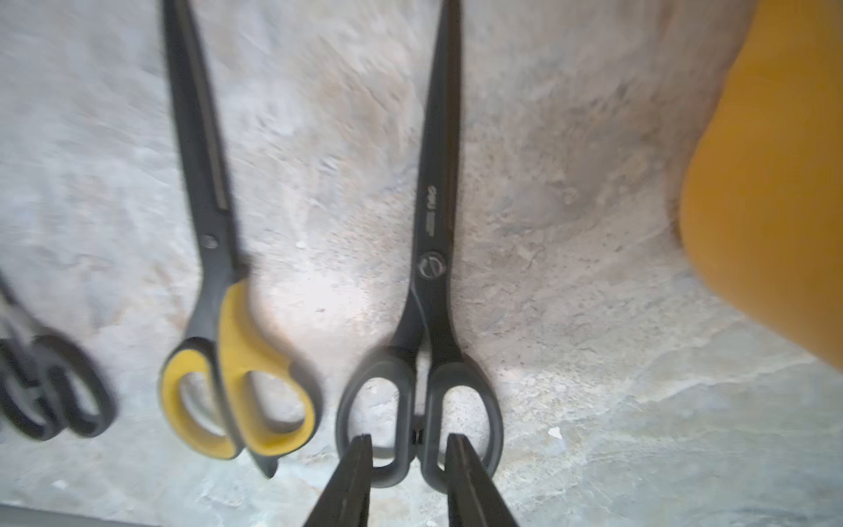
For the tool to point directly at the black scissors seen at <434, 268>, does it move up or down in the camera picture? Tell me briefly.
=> Nudge it up.
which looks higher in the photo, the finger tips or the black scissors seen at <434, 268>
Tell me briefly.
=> The black scissors seen at <434, 268> is higher in the photo.
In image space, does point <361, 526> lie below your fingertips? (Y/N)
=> Y.
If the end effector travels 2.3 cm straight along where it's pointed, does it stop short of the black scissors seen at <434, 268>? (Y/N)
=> Y
